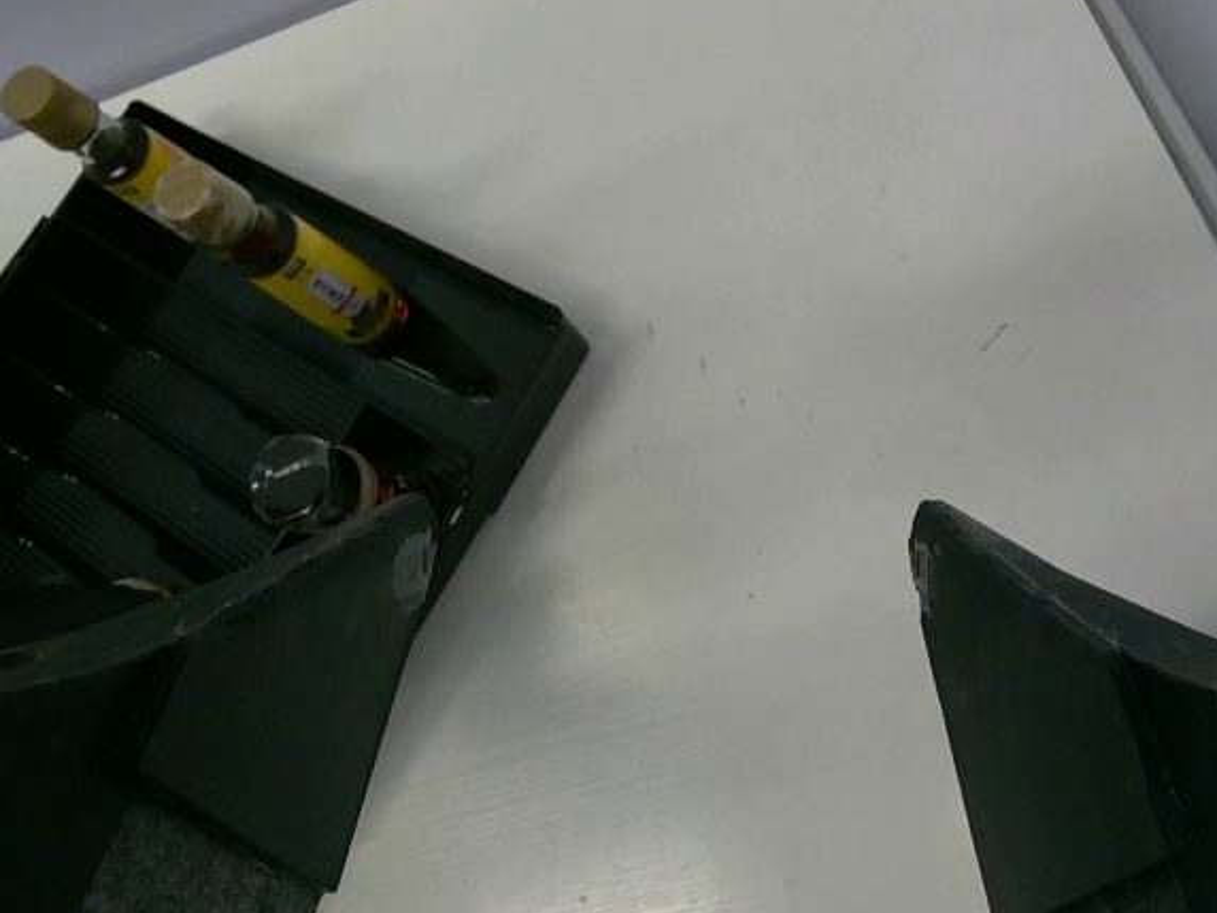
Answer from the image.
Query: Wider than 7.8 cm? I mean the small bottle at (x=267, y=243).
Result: no
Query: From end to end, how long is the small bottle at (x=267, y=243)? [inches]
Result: 7 in
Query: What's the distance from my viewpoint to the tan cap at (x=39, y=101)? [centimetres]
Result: 37 cm
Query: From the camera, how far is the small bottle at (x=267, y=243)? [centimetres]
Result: 38 cm
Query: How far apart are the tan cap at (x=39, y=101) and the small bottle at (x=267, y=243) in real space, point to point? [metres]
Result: 0.12 m
